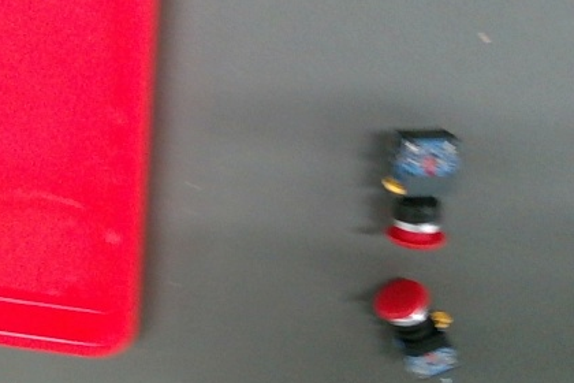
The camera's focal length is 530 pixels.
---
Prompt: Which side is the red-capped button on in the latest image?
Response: right

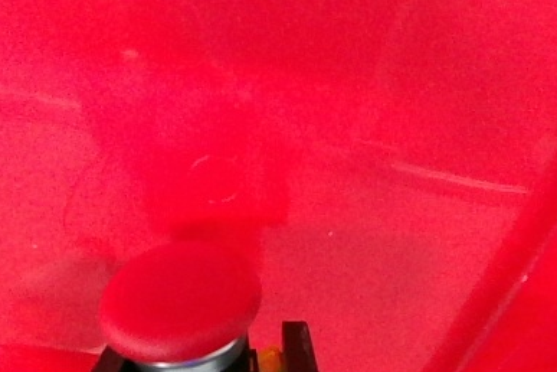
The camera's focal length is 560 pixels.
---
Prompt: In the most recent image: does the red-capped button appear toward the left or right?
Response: left

